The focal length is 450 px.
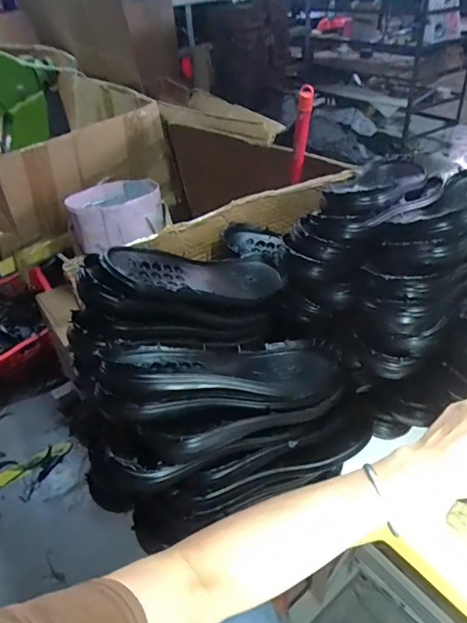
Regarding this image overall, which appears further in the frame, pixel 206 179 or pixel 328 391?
pixel 206 179

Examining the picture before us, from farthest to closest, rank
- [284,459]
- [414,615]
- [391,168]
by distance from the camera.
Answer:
[414,615]
[391,168]
[284,459]

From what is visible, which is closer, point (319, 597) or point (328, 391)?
point (328, 391)

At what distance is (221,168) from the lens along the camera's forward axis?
136.0cm

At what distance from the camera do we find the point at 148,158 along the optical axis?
1.270 metres

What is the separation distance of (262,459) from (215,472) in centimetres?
5.5

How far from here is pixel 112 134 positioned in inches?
43.96

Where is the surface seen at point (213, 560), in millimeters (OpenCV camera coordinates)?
(-17, 204, 371)

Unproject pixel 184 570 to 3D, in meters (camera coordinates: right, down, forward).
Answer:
(-0.039, 0.207, 0.360)

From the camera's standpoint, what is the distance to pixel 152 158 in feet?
4.209

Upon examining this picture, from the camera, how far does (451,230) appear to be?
464 millimetres

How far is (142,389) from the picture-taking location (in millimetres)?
420

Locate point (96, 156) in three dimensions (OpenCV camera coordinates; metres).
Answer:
(-0.343, -0.389, 1.129)

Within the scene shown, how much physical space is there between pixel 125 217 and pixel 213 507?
73.3 centimetres

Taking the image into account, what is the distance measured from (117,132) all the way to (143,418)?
35.60 inches

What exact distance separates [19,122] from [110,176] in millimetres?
736

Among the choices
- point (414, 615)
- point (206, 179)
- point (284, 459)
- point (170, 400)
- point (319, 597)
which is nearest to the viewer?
point (170, 400)

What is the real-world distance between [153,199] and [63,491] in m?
1.138

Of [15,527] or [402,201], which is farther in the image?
[15,527]

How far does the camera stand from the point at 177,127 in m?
1.204

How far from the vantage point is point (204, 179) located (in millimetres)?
1339

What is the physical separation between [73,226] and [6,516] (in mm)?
1191

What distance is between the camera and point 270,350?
1.862 feet
